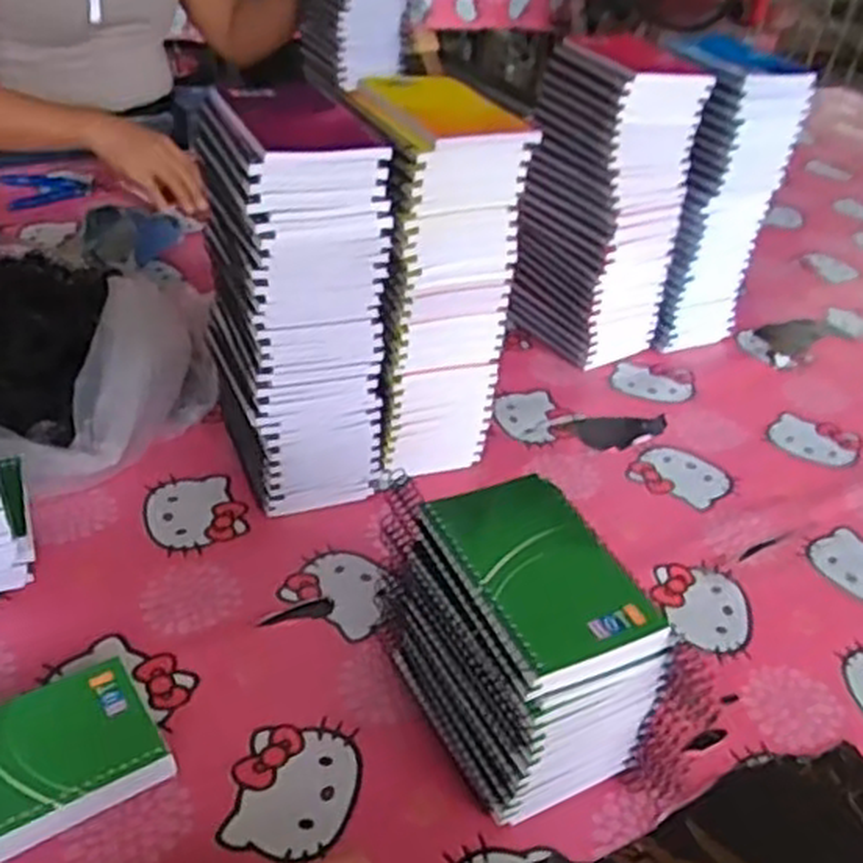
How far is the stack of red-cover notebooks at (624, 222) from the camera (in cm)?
85.9
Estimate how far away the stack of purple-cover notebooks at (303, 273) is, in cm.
66.0
